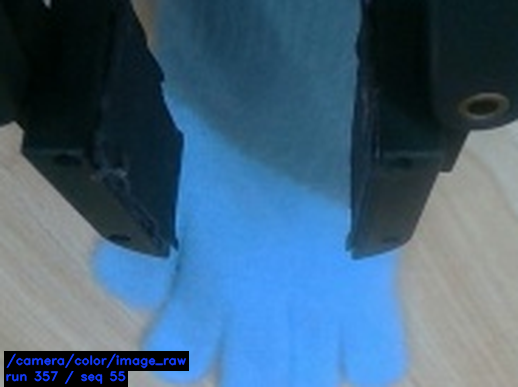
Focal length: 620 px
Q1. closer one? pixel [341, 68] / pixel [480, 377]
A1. pixel [341, 68]

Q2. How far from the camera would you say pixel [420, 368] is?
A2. approx. 0.181 metres

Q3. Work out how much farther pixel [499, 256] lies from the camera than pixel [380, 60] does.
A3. approx. 0.091 metres

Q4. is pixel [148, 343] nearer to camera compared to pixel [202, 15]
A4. nope

